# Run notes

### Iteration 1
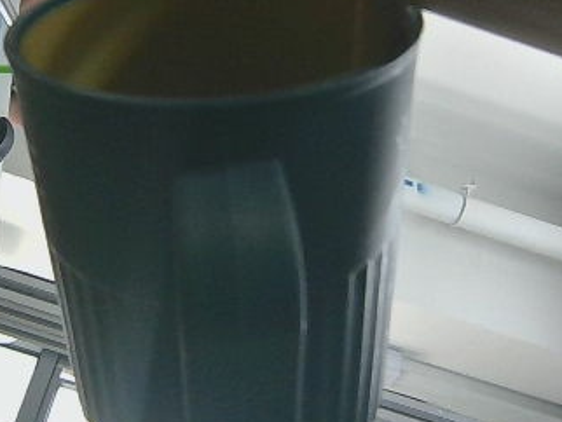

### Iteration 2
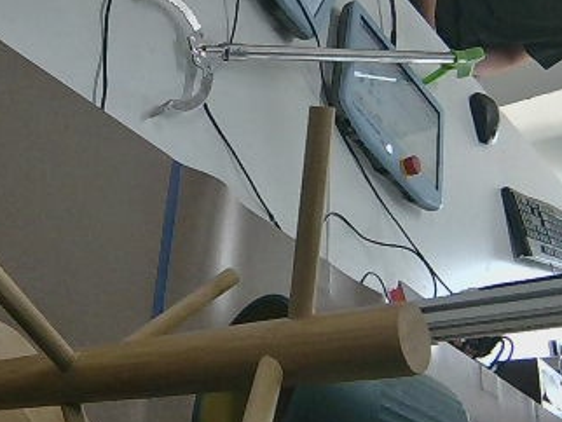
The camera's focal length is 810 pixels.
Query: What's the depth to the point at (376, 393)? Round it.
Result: approx. 35 centimetres
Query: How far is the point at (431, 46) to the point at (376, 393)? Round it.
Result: approx. 123 centimetres
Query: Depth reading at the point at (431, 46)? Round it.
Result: approx. 150 centimetres
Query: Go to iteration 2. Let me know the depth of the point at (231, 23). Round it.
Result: approx. 98 centimetres
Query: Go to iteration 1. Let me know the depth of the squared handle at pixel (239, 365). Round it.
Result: approx. 12 centimetres
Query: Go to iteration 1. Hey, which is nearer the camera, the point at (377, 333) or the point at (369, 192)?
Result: the point at (369, 192)
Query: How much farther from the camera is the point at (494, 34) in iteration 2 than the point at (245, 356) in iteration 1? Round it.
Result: 186 centimetres
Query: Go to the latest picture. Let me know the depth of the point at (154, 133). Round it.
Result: approx. 81 centimetres
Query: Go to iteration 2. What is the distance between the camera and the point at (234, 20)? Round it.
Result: approx. 98 centimetres
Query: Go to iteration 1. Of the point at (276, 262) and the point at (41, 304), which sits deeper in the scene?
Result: the point at (41, 304)
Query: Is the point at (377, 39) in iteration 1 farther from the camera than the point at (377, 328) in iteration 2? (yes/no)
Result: no
